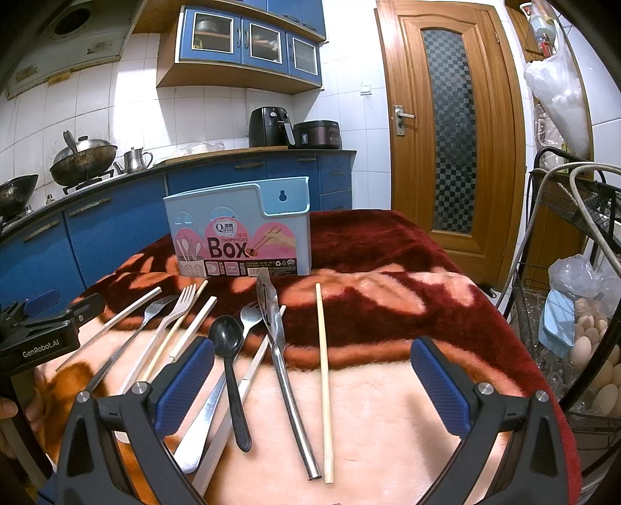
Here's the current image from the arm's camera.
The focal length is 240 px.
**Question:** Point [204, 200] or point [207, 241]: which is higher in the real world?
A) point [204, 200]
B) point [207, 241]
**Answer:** A) point [204, 200]

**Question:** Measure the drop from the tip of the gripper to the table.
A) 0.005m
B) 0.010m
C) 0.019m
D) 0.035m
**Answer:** D) 0.035m

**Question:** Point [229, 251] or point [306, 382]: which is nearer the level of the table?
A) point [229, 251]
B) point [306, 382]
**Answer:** B) point [306, 382]

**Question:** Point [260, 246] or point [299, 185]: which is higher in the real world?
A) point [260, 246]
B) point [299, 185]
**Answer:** B) point [299, 185]

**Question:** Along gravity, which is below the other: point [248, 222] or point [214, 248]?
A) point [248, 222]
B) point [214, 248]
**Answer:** B) point [214, 248]

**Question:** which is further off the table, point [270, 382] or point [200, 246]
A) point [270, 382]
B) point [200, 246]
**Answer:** B) point [200, 246]

